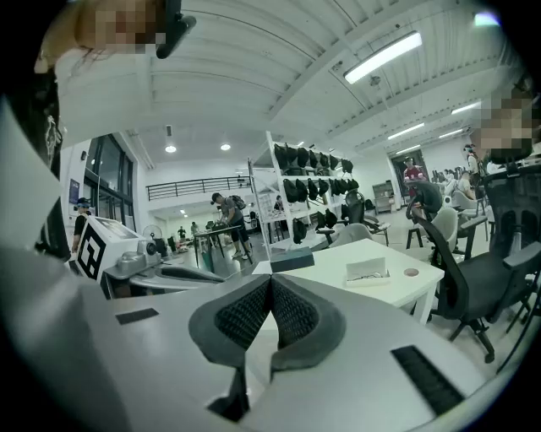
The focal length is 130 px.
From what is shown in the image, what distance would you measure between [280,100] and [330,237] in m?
2.273

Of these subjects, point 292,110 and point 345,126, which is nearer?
point 292,110

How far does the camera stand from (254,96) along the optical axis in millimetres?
1656

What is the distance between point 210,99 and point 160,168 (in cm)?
666.4

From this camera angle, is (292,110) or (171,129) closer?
(292,110)

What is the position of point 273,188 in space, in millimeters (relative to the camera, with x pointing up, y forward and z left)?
(294, 1494, -26)

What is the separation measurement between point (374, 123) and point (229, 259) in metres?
5.473

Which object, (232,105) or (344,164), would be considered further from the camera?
(344,164)

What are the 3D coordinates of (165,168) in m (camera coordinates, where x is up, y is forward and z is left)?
(2.520, 5.742, 5.913)

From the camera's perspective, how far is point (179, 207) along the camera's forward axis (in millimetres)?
5897

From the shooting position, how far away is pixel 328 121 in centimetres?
258.3

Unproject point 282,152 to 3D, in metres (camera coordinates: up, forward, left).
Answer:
(0.667, 1.316, -0.125)

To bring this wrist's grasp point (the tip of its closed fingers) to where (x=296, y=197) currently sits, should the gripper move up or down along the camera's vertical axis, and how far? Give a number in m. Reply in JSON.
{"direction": "up", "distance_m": 0.215}

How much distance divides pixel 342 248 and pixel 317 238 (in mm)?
793

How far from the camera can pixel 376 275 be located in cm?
39.5

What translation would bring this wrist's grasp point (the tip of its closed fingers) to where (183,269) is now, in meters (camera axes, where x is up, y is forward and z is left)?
(-0.027, 0.045, 0.117)

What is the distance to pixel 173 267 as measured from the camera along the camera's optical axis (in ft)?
0.482

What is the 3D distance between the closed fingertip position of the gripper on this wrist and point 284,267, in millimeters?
638

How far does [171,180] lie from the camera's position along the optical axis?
587.7cm

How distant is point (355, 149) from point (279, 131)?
11.081 feet

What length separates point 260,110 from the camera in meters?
2.021

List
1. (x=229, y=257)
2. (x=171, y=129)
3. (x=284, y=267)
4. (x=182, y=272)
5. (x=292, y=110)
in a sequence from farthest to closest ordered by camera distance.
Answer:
1. (x=171, y=129)
2. (x=229, y=257)
3. (x=292, y=110)
4. (x=284, y=267)
5. (x=182, y=272)

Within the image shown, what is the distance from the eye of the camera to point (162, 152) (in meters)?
4.751

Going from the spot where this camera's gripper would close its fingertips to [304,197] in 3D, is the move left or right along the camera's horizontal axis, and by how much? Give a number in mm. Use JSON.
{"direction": "right", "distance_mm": 384}

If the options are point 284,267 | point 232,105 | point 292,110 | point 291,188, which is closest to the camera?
point 284,267

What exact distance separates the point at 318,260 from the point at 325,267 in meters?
0.096

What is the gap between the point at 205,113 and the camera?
5.835 feet
